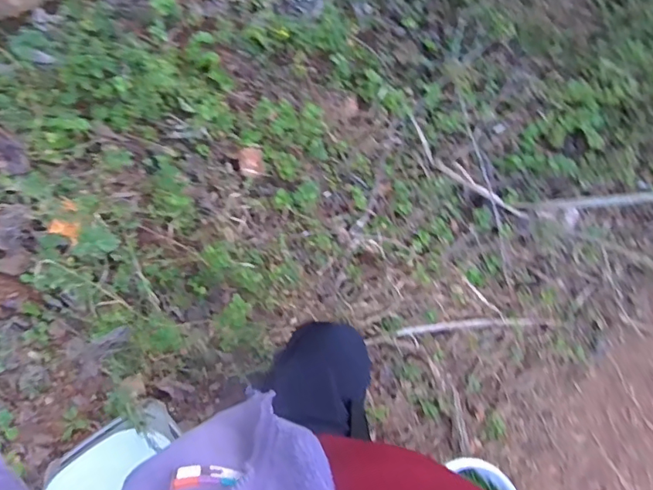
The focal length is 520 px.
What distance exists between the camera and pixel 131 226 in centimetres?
116.6

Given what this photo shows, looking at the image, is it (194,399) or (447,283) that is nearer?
(194,399)

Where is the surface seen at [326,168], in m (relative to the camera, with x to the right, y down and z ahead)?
(0.000, -0.253, 1.702)

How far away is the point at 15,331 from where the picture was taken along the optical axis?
117.4cm

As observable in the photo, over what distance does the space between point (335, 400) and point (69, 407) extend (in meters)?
0.82

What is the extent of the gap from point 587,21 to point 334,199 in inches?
48.21

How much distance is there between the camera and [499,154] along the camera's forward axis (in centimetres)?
190.0

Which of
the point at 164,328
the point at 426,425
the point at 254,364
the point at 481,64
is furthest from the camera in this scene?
the point at 481,64

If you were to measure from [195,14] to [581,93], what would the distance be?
1331mm

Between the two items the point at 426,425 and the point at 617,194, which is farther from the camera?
the point at 617,194

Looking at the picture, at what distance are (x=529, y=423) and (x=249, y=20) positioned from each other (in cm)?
158.2

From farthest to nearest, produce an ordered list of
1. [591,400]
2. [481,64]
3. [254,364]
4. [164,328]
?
[481,64] → [591,400] → [254,364] → [164,328]

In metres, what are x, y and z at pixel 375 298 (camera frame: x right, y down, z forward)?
(0.142, 0.156, 1.506)

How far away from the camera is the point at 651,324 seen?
6.173 feet

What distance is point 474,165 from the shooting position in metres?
1.90

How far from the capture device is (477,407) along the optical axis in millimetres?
1566

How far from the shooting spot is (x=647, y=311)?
189.1 centimetres

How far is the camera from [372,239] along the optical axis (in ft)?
5.29

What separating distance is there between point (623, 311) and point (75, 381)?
5.832ft

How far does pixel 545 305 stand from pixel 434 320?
1.531ft

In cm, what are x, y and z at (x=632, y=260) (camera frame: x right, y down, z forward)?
(112.3, 5.8, 189.9)

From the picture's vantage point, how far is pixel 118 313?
113.1 cm
